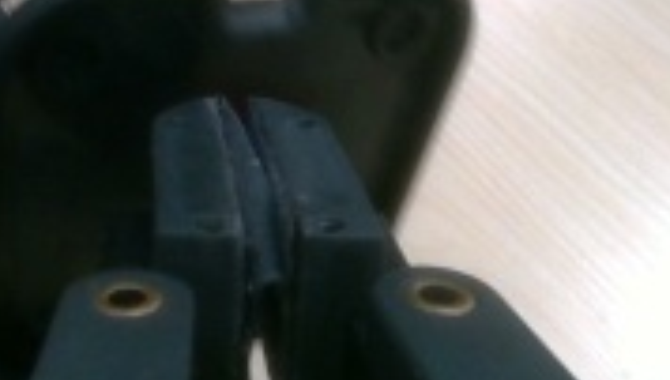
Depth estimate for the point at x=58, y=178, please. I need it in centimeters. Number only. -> 11.7
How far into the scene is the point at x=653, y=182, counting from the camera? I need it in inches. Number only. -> 15.5
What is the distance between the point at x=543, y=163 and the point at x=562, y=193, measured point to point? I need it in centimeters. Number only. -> 1.6
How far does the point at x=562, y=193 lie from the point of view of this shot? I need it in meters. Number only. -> 0.366
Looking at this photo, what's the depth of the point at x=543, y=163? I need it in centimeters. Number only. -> 37.5
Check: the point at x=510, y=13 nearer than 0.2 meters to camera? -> No
